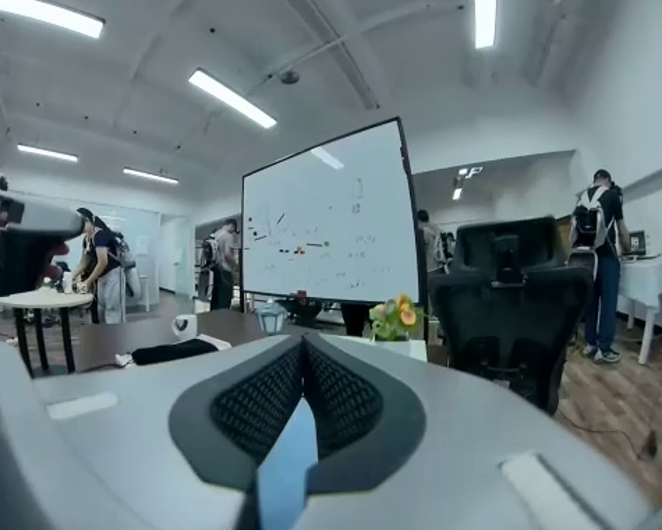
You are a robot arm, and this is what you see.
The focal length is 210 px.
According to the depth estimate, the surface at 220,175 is 14 feet from the camera.
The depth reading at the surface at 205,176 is 16 feet.
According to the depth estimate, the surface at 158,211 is 14 feet from the camera.
